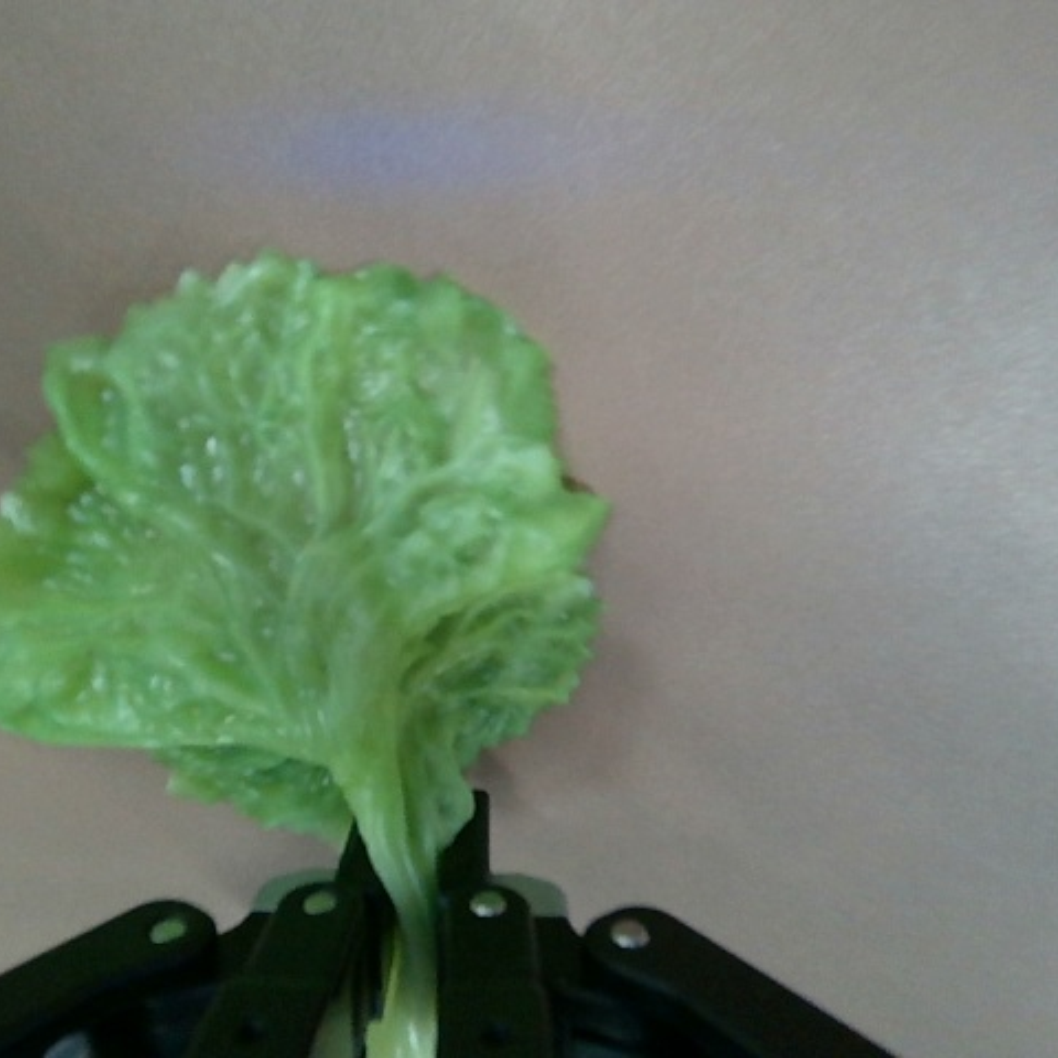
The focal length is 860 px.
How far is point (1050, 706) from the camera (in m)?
0.142
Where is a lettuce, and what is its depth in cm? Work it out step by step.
Location: (283, 560)
Edge pixels: (35, 447), (520, 731)
Size in pixels = √((520 - 35)² + (731 - 447)²) = 562 px
True size ≈ 8.4 cm
Distance = focal length · true size / size in pixels = 860 · 8.4 / 562 = 12.9 cm
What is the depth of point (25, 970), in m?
0.104
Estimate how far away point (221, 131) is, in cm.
12.6
